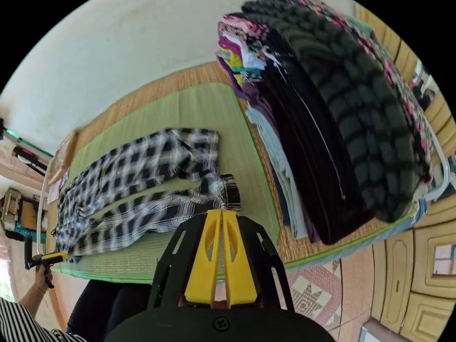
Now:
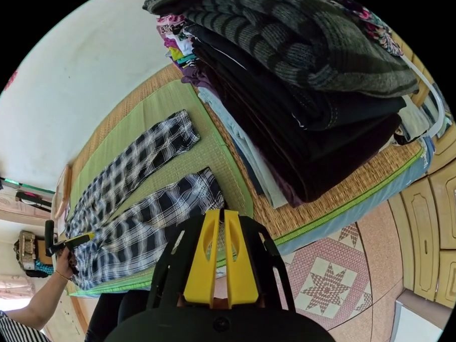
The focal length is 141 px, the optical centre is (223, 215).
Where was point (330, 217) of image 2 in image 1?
[331, 252]
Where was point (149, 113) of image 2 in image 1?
[186, 109]
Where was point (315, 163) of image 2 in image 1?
[340, 222]
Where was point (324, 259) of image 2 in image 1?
[306, 278]
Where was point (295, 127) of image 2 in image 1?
[337, 196]
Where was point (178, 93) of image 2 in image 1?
[221, 99]
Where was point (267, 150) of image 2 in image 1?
[307, 198]
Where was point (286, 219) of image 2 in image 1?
[301, 248]
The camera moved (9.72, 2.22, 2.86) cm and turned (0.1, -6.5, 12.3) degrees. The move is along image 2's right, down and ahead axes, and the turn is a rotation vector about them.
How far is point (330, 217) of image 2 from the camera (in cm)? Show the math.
Match in image 1: (331, 252)
Lens distortion: too large to triangulate
Estimated depth ≈ 18.7 cm
